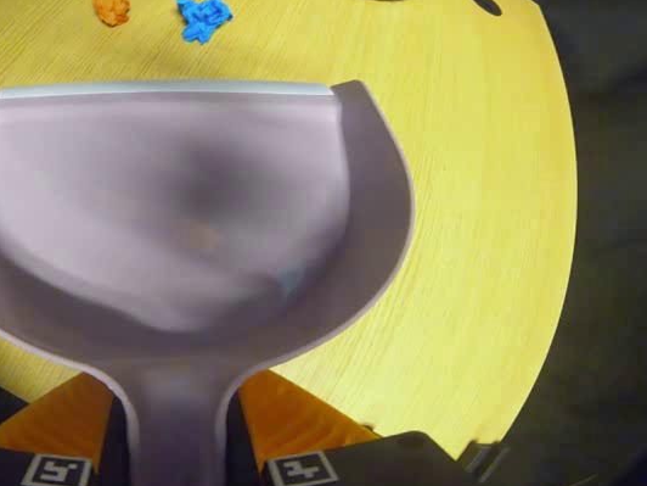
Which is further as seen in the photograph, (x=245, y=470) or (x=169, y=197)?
(x=169, y=197)

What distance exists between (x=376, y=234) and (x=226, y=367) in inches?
3.26

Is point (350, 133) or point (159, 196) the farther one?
point (350, 133)

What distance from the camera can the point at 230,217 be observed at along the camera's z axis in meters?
0.166

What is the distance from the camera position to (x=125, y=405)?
95mm

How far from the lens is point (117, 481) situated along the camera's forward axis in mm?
65

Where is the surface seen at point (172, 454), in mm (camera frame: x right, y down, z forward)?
(-34, 68, 88)

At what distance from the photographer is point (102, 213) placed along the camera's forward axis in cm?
14.6

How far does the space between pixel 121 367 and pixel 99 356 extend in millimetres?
14

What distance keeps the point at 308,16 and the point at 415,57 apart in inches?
4.16

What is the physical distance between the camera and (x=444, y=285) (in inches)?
10.88

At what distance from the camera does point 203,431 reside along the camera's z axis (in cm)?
9.6

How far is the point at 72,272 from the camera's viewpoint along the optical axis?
13.6cm

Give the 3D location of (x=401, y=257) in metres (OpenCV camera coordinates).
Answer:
(0.030, 0.007, 0.143)

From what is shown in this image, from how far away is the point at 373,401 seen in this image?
0.246 m

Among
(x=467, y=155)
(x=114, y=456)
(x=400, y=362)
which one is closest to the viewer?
(x=114, y=456)

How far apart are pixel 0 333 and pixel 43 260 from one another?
5.4cm

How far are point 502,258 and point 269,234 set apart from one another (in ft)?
0.721

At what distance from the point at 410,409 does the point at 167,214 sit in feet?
0.739

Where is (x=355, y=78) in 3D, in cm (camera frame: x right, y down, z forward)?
(3.4, -14.3, 28.7)

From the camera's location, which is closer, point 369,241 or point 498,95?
point 369,241

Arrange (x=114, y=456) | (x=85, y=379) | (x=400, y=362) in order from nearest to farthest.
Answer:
1. (x=114, y=456)
2. (x=85, y=379)
3. (x=400, y=362)

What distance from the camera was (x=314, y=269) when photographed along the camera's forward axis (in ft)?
0.560
